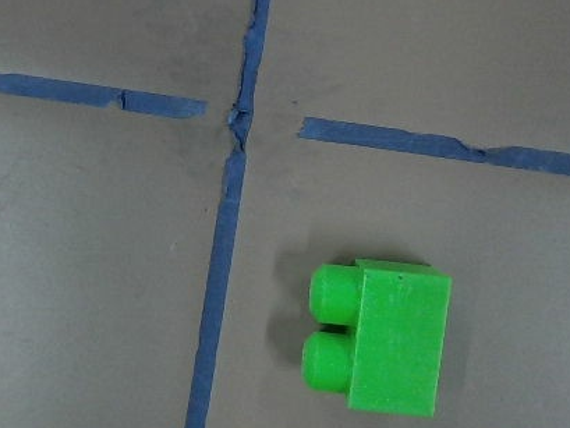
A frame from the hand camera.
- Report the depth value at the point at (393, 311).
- 28.2 centimetres
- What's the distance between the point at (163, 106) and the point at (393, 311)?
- 14.1 centimetres
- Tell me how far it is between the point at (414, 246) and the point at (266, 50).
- 11.6 centimetres
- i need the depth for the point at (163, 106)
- 30.4 centimetres
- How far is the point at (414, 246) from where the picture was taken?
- 31.4 centimetres
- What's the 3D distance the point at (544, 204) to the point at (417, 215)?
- 5.9 centimetres
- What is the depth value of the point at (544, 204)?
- 31.4 centimetres
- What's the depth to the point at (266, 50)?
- 30.3 centimetres
